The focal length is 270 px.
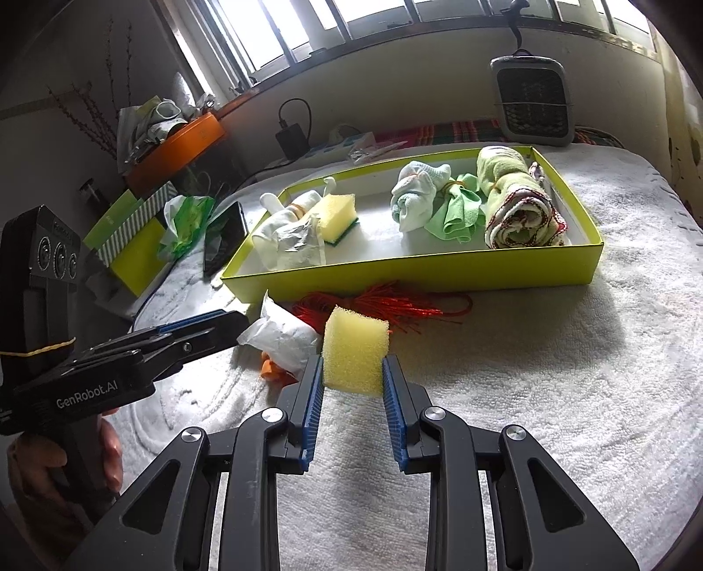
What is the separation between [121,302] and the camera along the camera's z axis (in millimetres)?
476

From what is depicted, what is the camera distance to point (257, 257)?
24.9cm

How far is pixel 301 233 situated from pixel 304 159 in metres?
0.31

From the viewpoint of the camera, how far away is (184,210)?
0.43m

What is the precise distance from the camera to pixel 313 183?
284 millimetres

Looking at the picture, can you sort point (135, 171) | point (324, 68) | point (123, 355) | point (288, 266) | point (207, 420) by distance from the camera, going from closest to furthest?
point (123, 355) < point (207, 420) < point (288, 266) < point (324, 68) < point (135, 171)

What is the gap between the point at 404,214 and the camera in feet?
0.59

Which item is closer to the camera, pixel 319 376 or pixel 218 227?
pixel 319 376

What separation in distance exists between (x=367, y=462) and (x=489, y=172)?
0.675ft

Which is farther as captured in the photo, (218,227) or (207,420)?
(218,227)

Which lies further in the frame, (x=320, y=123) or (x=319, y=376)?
(x=320, y=123)

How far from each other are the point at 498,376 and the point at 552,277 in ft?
0.22

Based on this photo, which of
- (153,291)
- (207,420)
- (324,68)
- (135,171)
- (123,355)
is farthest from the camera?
(135,171)

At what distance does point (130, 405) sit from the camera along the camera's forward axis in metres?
0.21

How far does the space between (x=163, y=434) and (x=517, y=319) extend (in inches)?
10.94

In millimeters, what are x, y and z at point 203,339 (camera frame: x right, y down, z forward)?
(-71, 22, 117)

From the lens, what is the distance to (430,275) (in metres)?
0.15

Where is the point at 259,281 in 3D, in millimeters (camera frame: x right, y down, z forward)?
(-67, -10, 195)

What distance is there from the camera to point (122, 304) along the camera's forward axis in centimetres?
46.1

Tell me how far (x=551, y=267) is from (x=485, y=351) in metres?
0.06

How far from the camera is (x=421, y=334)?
15.3 centimetres

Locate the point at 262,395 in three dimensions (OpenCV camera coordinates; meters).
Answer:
(-0.058, 0.067, 0.166)

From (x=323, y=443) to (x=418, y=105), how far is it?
54.8cm
